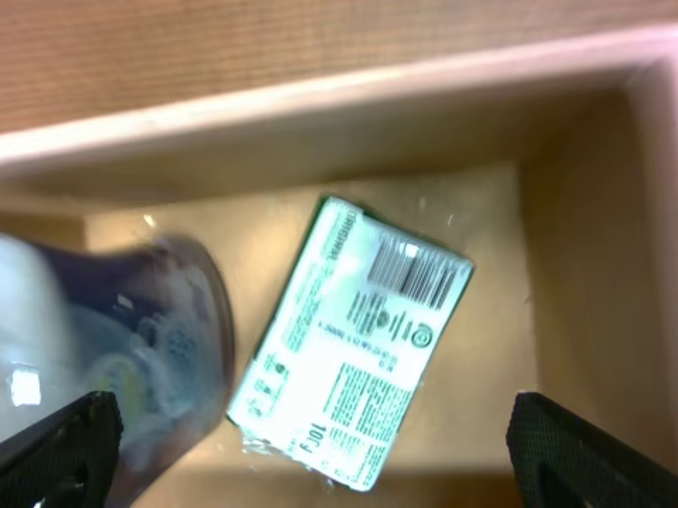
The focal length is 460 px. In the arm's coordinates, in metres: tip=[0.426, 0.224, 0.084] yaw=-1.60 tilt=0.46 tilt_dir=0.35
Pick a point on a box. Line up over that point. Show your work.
Box: pixel (531, 153)
Spot straight below the gripper: (339, 353)
Error right in the picture ≈ 0.064 m
Error up in the picture ≈ 0.069 m
Picture right, in the arm's axes = (cos(yaw), sin(yaw)) = (cos(-1.60), sin(-1.60)) = (-0.029, -1.000)
Picture up, in the arm's axes = (-sin(yaw), cos(yaw)) = (1.000, -0.029)
Move = error right × picture right + error up × picture up = 0.064 × (-0.029, -1.000) + 0.069 × (1.000, -0.029) = (0.067, -0.066) m
Target = tip + move = (0.426, 0.224) + (0.067, -0.066) = (0.493, 0.158) m
Distance to move = √(0.067² + (-0.066)²) = 0.094 m
Lined up to begin with (within 0.02 m)? 0.094 ≥ 0.02, so no
